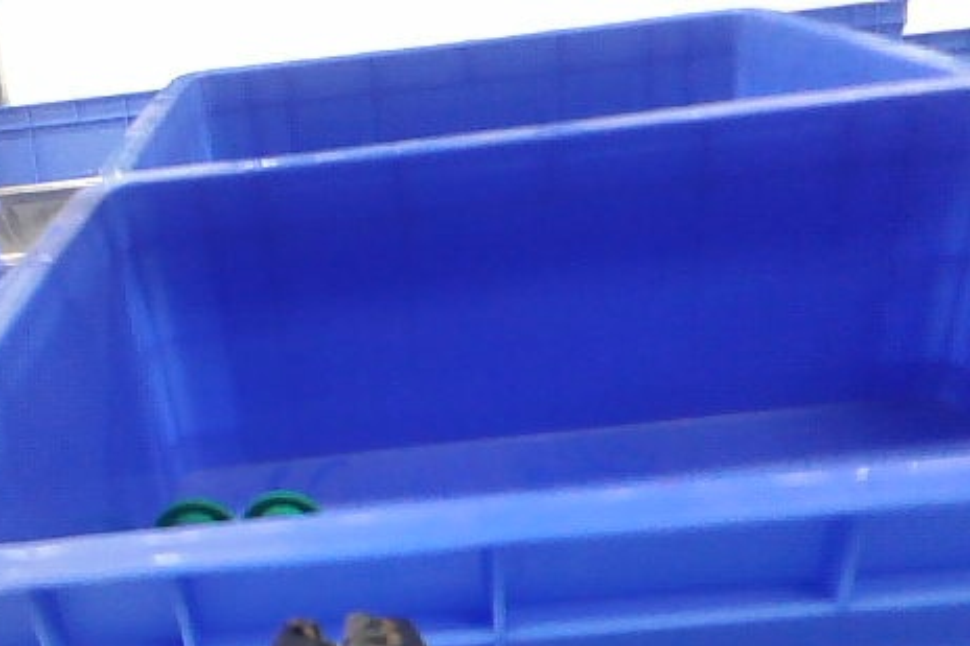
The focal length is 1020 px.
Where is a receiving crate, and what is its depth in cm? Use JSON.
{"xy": [287, 109], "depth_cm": 77.3}
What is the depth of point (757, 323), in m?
0.507
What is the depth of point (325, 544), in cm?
20.0
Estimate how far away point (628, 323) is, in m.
0.507
